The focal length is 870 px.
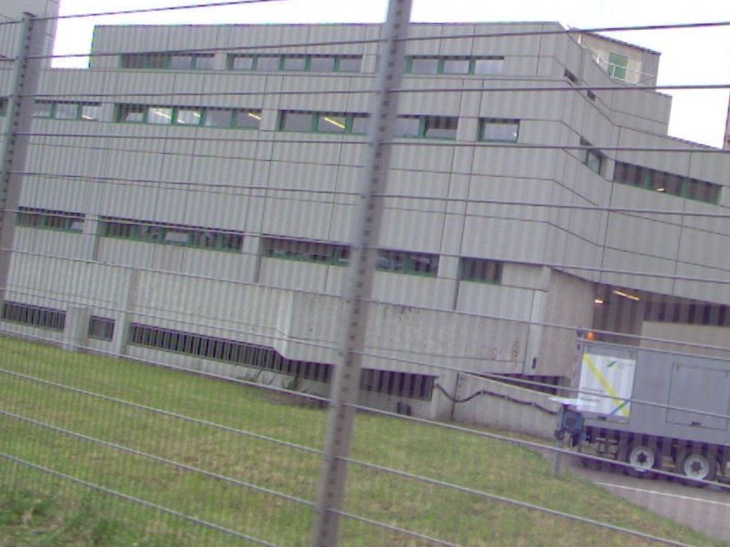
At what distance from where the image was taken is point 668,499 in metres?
13.0

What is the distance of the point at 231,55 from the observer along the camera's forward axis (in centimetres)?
411

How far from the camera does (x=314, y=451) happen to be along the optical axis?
11.5 m

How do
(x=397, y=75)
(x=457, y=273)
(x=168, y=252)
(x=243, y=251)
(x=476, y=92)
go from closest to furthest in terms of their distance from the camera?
(x=476, y=92) → (x=397, y=75) → (x=457, y=273) → (x=243, y=251) → (x=168, y=252)

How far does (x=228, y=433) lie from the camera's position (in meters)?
12.3

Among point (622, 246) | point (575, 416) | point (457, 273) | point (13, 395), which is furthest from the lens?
point (622, 246)

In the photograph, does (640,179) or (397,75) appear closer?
(397,75)

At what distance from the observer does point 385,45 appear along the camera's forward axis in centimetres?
350

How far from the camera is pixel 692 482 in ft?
48.3

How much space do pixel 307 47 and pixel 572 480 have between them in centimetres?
1026

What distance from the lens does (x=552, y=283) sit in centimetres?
2536

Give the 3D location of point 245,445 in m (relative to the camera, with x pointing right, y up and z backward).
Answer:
(-1.43, -2.06, -11.18)

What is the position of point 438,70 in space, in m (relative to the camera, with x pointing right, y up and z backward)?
(0.29, 0.74, -3.35)

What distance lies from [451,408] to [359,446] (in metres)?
8.75

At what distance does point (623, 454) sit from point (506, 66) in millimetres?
13284

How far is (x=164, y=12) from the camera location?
437 cm

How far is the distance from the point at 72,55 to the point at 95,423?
7.82 metres

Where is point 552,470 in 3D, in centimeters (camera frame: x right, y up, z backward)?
(307, -314, -1393)

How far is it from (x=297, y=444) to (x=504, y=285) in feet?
46.4

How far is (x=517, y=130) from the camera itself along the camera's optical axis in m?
25.5

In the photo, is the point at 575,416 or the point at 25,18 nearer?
the point at 25,18

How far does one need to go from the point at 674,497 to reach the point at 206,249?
21.7 meters
